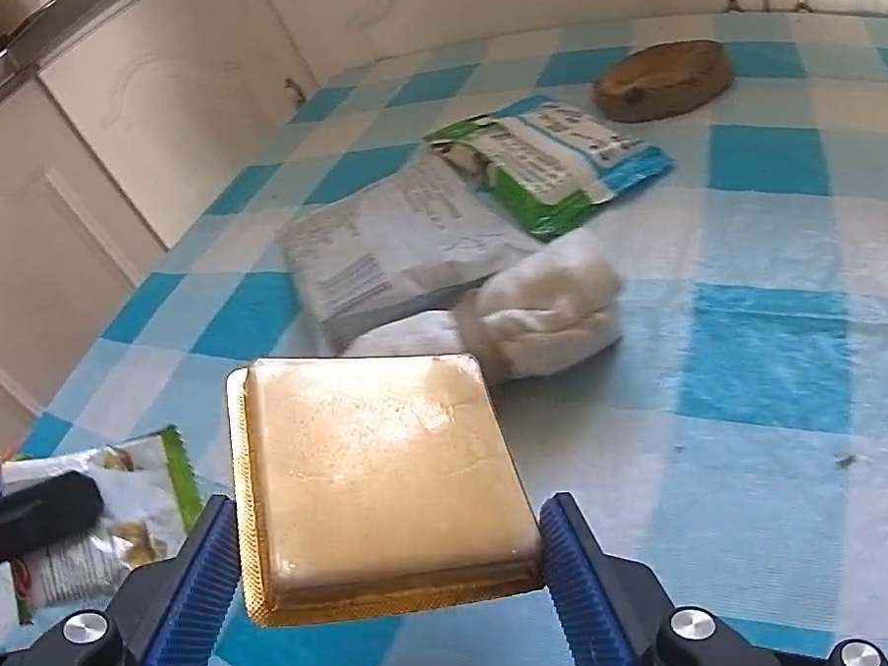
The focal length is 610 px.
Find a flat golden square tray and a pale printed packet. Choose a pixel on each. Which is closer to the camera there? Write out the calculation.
Flat golden square tray: at (383, 471), depth ≈ 11.6 cm
Pale printed packet: at (394, 253), depth ≈ 23.0 cm
Depths: 11.6 < 23.0
Answer: flat golden square tray
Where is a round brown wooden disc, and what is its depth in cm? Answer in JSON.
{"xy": [665, 78], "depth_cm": 26.3}
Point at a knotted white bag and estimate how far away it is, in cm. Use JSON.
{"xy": [542, 304], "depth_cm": 17.0}
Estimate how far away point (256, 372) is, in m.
0.13
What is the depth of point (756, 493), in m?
0.14
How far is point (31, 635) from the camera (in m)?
0.20
